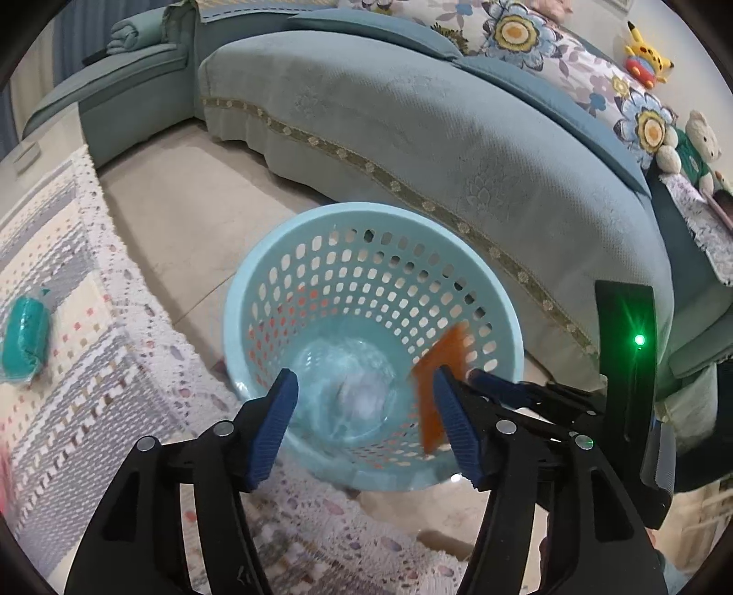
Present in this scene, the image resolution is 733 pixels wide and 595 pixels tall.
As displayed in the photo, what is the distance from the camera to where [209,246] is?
0.61 m

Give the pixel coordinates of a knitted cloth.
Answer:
(69,275)

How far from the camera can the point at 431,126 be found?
42.3 centimetres

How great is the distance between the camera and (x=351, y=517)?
87 mm

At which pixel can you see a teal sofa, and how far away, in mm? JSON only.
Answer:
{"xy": [412, 119], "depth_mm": 432}

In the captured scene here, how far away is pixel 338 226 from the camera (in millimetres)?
295

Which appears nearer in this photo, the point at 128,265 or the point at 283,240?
the point at 128,265

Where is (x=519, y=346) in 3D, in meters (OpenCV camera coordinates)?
(0.145, 0.041, 0.238)

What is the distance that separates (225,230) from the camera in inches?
25.35

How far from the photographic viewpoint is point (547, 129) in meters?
0.42

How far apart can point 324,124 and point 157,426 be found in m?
0.65

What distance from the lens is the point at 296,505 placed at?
0.280 feet

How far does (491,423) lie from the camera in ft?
0.26

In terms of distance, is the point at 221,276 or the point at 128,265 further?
the point at 221,276

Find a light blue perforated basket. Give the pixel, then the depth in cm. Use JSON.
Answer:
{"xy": [458, 256], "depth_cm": 30.4}

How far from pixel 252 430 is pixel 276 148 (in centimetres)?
77.6

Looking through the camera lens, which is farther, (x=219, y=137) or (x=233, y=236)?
(x=219, y=137)

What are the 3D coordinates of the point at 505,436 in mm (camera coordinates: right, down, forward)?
(41, 39, 69)

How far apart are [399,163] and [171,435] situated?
0.56 meters

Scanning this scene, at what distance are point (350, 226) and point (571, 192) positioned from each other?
1.230ft

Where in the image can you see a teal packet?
(25, 341)
